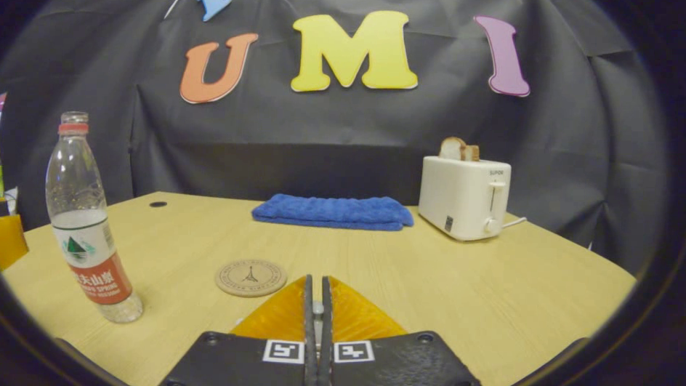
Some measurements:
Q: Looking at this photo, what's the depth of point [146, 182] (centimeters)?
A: roughly 70.3 cm
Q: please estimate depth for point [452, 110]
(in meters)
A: roughly 0.579 m
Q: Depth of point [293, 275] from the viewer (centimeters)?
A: roughly 28.9 cm
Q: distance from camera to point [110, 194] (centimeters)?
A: roughly 60.0 cm
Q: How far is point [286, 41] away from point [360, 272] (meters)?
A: roughly 0.763 m
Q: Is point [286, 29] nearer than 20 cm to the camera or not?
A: no
